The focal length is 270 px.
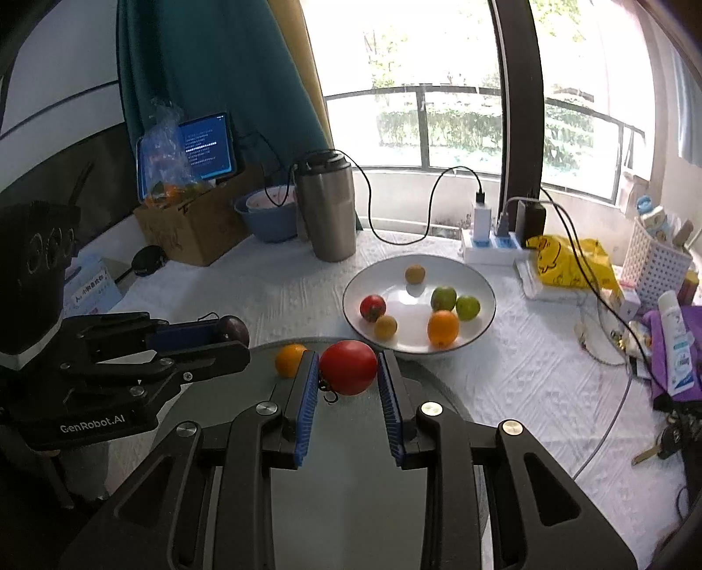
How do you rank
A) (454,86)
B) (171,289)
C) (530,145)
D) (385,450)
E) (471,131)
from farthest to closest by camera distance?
1. (471,131)
2. (454,86)
3. (171,289)
4. (530,145)
5. (385,450)

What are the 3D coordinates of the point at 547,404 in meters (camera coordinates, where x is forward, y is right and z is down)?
(0.183, 0.187, 0.109)

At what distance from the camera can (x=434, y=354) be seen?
227mm

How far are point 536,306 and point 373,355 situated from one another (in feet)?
0.927

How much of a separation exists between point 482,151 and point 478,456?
6.497 feet

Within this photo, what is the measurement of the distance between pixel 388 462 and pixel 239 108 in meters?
0.683

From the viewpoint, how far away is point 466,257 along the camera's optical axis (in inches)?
15.22

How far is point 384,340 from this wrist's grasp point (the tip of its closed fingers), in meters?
0.157

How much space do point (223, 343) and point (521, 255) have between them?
1.327 feet

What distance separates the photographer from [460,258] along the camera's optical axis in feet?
1.332

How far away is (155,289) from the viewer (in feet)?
1.439

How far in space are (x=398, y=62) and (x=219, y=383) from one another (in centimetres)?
200.1

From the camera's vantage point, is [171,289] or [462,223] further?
[462,223]

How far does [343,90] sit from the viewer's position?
5.254 ft

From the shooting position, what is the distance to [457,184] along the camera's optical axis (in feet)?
5.362

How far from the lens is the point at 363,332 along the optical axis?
28.7 centimetres

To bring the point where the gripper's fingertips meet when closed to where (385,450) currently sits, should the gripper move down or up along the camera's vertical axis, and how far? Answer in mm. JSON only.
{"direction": "down", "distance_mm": 95}

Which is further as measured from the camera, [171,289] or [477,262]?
[171,289]

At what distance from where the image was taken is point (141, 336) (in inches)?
5.31

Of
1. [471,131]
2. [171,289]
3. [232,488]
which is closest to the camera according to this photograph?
[232,488]

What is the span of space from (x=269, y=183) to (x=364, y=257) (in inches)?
13.76

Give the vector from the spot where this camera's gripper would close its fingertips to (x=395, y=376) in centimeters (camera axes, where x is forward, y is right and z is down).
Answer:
(-3.1, 1.7, -0.2)

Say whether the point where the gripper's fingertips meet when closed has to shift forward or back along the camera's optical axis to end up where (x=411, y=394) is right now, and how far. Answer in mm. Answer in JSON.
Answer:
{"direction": "back", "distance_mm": 40}

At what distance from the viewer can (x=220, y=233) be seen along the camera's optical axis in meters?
0.487

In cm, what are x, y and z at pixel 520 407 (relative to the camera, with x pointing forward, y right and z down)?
(19.1, 15.8, 10.9)

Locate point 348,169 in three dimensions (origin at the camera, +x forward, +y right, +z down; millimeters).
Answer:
(362, 1, -167)

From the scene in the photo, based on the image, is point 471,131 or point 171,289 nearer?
point 171,289
